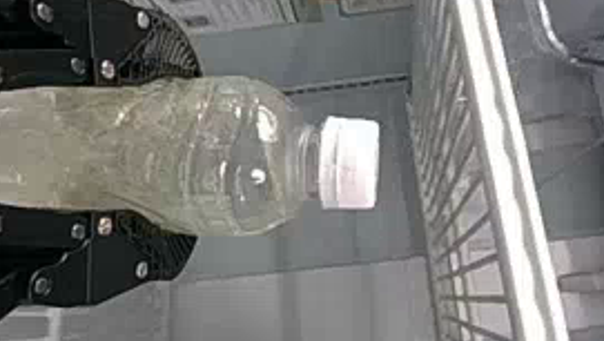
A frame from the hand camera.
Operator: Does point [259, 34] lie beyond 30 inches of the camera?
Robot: no
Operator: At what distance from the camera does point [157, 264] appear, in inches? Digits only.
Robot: 6.6
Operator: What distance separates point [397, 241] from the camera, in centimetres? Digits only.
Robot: 50.7
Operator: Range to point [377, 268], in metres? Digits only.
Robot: 0.488
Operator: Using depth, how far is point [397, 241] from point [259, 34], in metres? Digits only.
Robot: 0.252
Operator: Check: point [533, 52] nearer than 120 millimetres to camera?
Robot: no
